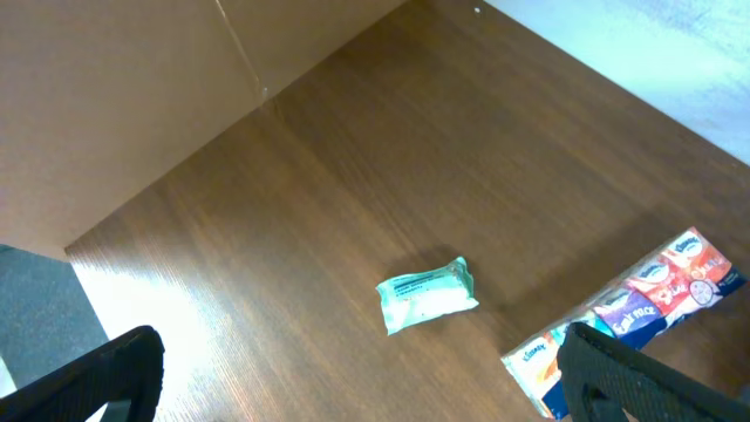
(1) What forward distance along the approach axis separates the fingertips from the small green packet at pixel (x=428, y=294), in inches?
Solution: Around 11.4 in
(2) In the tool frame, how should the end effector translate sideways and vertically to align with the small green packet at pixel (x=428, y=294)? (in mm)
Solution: 62 mm to the right and 213 mm down
